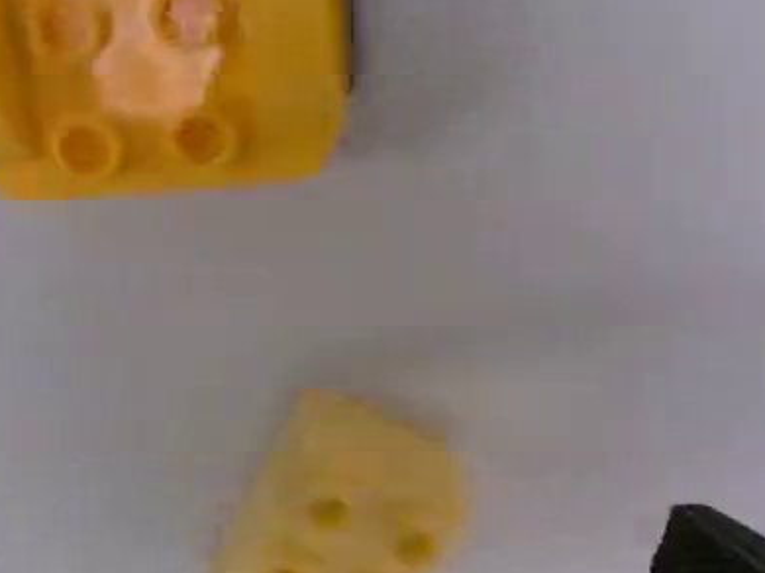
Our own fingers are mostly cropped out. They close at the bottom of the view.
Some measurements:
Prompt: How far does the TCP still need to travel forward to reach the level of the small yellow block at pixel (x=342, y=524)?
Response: 1.2 in

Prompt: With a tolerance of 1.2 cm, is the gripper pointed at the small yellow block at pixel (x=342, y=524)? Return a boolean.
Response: false

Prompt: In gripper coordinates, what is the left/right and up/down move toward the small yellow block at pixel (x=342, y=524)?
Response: 0.3 in right, then 0.9 in down

